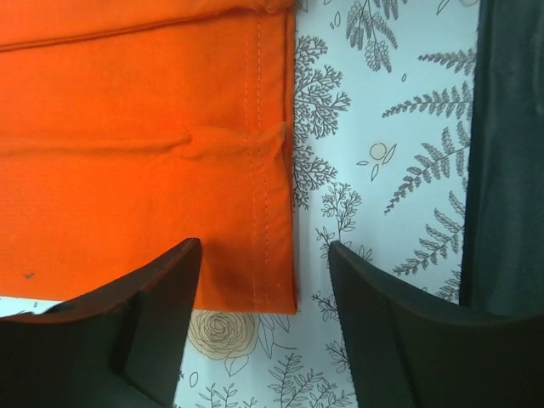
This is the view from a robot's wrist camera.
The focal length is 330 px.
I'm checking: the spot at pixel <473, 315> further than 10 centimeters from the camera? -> No
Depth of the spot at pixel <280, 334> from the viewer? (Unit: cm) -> It's roughly 16.7 centimeters from the lens.
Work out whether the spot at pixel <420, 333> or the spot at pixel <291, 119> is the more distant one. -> The spot at pixel <291, 119>.
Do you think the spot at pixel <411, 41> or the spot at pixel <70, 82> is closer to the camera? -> the spot at pixel <411, 41>
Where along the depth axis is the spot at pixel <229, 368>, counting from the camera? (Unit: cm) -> 17.4 centimeters.
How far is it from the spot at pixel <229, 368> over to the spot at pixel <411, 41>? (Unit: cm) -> I'd say 18.0 centimeters.
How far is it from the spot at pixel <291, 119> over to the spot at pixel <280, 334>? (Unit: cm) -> approx 10.6 centimeters
